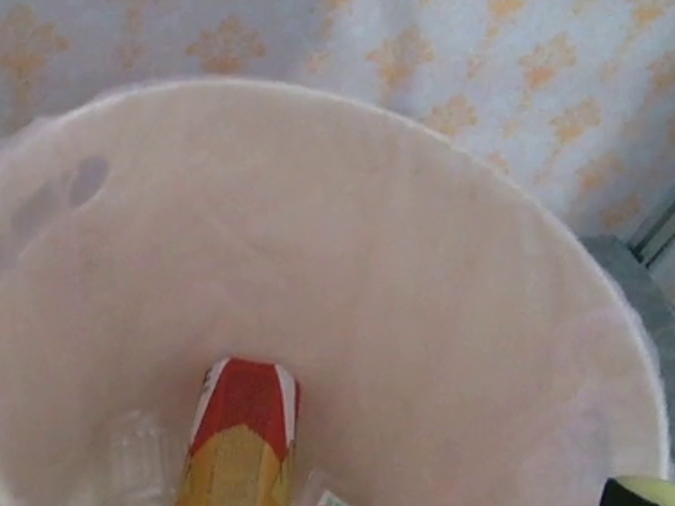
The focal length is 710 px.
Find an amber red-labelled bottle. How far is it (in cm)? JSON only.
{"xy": [236, 474], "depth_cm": 39.4}
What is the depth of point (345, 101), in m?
0.346
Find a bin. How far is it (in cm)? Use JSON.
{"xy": [289, 103], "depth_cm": 34.8}
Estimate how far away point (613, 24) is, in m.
0.582
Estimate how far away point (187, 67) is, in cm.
50.7
